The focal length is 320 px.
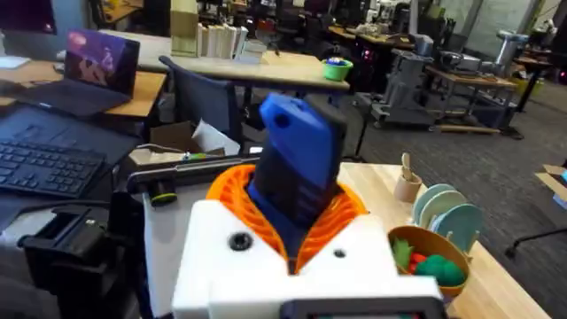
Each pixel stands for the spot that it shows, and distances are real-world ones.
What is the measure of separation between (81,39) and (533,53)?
6.555m

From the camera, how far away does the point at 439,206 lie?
0.688m

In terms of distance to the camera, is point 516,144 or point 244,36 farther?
point 516,144

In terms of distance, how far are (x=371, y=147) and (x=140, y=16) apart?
150.97 inches

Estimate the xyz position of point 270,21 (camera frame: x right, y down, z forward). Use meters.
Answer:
(-0.250, -1.979, 4.826)

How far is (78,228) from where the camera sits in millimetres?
306

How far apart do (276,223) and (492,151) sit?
14.457 feet

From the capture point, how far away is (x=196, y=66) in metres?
2.031

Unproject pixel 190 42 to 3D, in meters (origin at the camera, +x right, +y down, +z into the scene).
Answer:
(-0.644, -0.739, 2.144)

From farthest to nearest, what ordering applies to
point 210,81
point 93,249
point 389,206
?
point 210,81 > point 389,206 > point 93,249

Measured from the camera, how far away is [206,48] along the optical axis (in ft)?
7.281

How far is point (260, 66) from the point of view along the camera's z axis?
89.67 inches

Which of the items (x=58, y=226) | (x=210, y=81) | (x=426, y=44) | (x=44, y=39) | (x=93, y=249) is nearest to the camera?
(x=93, y=249)

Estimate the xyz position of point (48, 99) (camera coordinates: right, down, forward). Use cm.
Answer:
(-89.1, -20.4, 120.5)

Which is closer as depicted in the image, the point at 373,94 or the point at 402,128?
the point at 402,128

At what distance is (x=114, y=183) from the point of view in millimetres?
749

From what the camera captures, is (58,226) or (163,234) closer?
(163,234)

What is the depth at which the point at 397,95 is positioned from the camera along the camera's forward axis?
412.4cm

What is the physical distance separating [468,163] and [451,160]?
0.196 meters

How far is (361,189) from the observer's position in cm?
87.2

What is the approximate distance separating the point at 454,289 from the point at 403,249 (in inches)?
4.19

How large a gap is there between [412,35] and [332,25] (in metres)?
1.506

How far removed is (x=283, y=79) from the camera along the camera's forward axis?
2.102m
